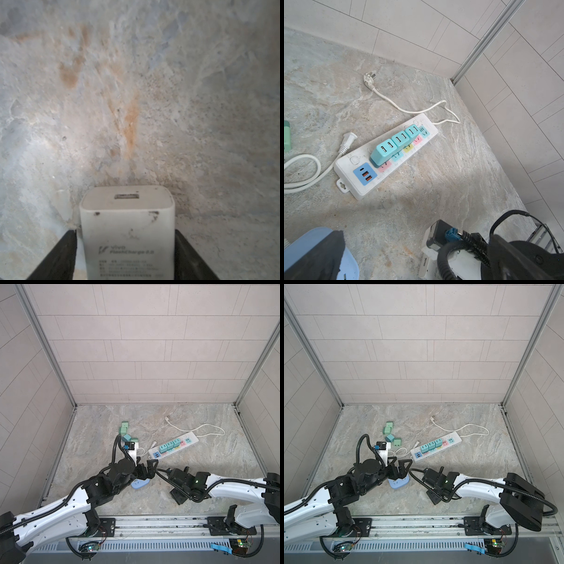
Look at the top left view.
* **estimated depth of the white charger block seen at <127, 229>:** 7.4 centimeters
* **the white charger block seen at <127, 229> in-plane gripper correction:** right 0.2 centimeters and up 2.3 centimeters
